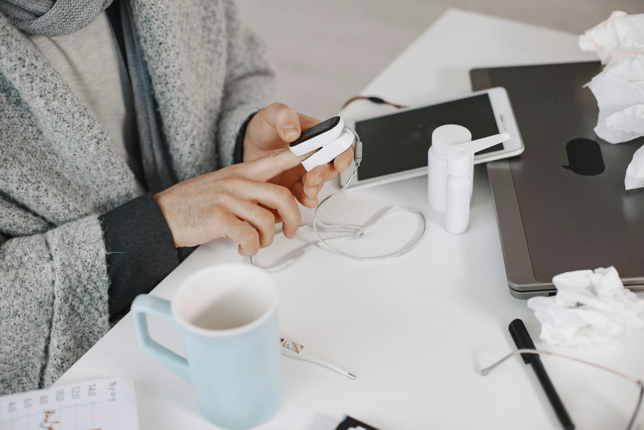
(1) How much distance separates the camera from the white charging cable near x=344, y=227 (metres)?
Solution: about 0.750 metres
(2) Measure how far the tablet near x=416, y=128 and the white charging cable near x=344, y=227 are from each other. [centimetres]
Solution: about 14.6 centimetres
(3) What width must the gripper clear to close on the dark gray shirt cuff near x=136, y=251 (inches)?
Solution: about 2.8 inches
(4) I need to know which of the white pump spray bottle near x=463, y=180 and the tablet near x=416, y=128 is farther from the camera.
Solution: the tablet
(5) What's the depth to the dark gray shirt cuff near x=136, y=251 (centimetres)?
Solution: about 71.8 centimetres
